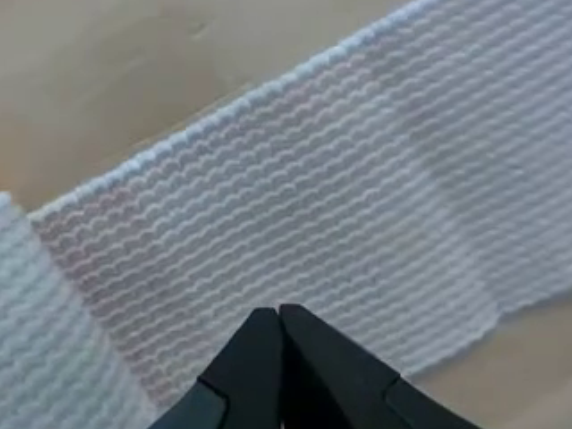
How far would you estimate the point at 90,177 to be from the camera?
119mm

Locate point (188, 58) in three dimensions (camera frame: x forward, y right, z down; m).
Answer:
(0.119, -0.020, -0.032)

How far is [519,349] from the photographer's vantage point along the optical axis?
0.147 metres

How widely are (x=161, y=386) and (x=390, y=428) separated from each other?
8.0cm

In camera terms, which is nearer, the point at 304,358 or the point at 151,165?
the point at 304,358

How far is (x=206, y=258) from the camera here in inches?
5.01

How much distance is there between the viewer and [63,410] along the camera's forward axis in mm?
113

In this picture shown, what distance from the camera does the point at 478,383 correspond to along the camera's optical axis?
14.7 cm

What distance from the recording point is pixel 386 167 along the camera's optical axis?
0.131m

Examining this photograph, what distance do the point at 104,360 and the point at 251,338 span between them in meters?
0.049

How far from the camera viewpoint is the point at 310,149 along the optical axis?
0.127 m

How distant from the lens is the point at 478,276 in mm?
141

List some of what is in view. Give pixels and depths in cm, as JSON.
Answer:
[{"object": "bandage", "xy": [231, 235], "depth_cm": 12.7}]

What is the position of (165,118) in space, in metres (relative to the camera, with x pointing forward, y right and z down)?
(0.120, -0.026, -0.020)

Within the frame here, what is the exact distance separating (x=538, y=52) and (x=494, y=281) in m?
0.052

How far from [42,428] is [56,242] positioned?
0.038m

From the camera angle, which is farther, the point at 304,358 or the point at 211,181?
the point at 211,181
